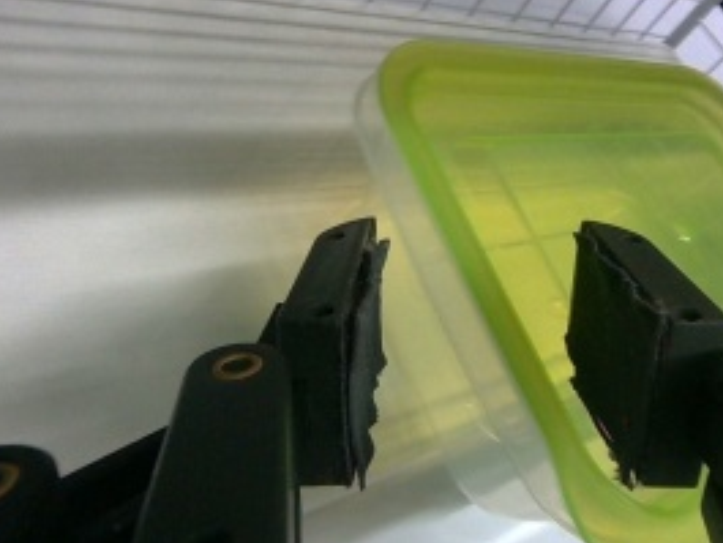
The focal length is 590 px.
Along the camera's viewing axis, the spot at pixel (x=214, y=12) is 18.3 cm out.
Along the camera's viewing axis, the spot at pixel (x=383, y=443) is 13.7 cm out.
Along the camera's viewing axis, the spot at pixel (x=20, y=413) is 11.2 cm out.
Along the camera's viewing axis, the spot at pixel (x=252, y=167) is 15.9 cm out.
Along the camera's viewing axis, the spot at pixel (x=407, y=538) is 14.1 cm out.
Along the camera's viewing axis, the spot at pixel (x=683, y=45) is 35.0 cm out.
